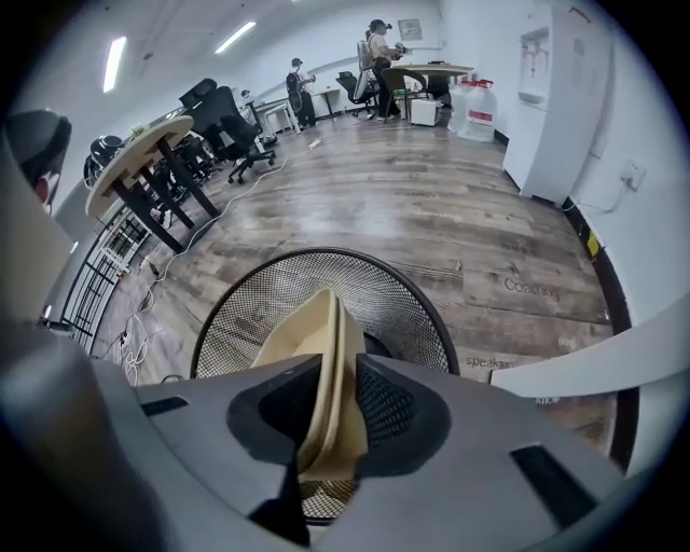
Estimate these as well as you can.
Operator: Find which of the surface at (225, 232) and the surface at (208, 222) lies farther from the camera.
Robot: The farther one is the surface at (208, 222).
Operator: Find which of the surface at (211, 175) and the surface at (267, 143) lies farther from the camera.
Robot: The farther one is the surface at (211, 175).
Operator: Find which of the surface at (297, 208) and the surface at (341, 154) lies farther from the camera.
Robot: The farther one is the surface at (341, 154).
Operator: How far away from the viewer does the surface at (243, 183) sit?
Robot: Maybe 143.8 cm.
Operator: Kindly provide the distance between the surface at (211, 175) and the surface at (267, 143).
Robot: 186.8 cm or so.
